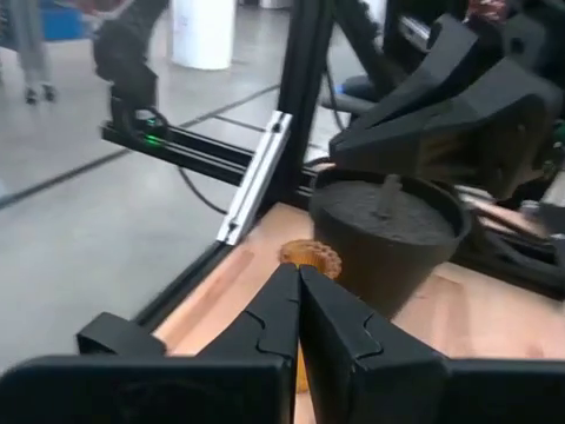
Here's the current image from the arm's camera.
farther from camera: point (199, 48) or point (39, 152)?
Point (199, 48), by depth.

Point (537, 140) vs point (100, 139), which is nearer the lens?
Point (537, 140) is nearer.

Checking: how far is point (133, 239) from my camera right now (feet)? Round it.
Its depth is about 6 ft.

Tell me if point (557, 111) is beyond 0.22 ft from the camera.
yes

